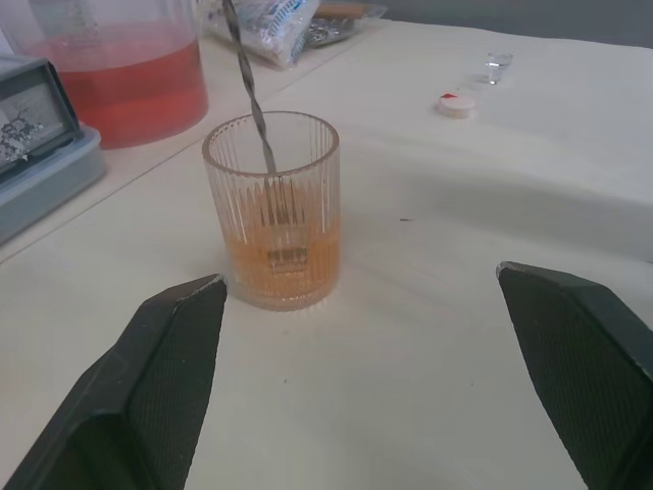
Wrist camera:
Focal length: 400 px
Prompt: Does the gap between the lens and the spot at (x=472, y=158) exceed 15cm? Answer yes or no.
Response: yes

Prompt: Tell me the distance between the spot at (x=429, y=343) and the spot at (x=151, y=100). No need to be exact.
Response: around 33cm

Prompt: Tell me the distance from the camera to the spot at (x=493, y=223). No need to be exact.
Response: around 28cm

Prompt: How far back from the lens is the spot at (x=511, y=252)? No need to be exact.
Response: around 26cm

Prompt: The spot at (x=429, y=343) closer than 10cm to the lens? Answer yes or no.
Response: no

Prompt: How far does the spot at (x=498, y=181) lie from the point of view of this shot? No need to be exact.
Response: around 32cm

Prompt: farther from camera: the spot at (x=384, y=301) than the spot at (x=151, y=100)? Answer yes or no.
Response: no

